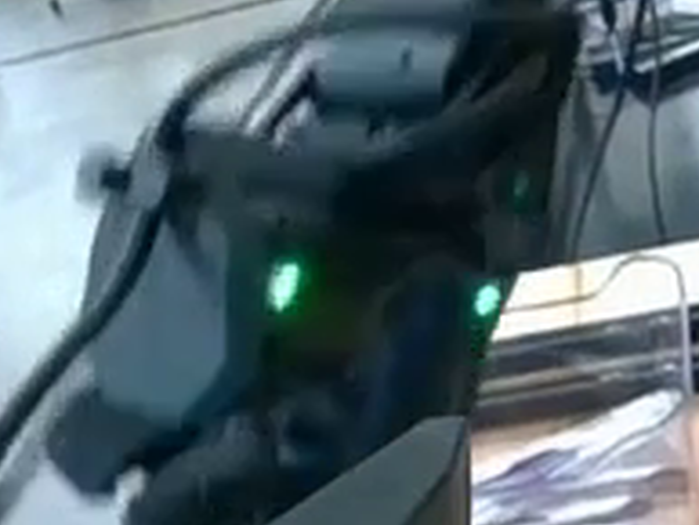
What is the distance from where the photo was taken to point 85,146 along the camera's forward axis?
167.98 inches

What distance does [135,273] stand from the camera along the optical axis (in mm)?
324

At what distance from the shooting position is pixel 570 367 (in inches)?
30.51

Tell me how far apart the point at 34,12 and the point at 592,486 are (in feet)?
19.069

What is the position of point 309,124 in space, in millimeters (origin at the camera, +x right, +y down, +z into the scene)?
(-10, -42, 370)

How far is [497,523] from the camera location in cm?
65.2

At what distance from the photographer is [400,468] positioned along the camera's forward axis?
9.6 centimetres

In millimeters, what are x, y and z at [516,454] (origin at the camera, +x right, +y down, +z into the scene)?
(98, 113, 681)

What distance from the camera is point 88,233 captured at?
371.7 centimetres

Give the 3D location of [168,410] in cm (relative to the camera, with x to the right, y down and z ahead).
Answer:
(-4.6, 4.0, 32.8)

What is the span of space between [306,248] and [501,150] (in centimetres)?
7.0

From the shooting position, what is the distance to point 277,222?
31.1 centimetres

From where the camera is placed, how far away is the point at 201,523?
1.119ft

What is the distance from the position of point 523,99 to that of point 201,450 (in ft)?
0.447

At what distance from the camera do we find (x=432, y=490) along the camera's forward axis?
0.090 metres
